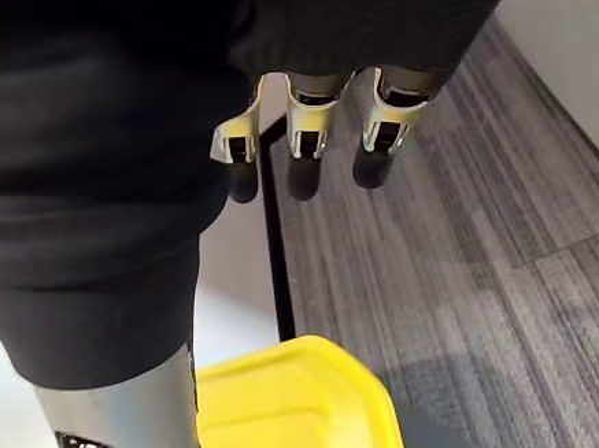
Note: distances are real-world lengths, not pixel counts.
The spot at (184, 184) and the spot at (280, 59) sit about 3 centimeters from each other.
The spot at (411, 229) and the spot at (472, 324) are 21 centimeters apart.
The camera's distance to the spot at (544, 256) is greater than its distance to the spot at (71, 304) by 60 centimeters.
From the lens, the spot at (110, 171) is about 5 centimeters away.
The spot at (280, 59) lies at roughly 8 centimeters from the camera.
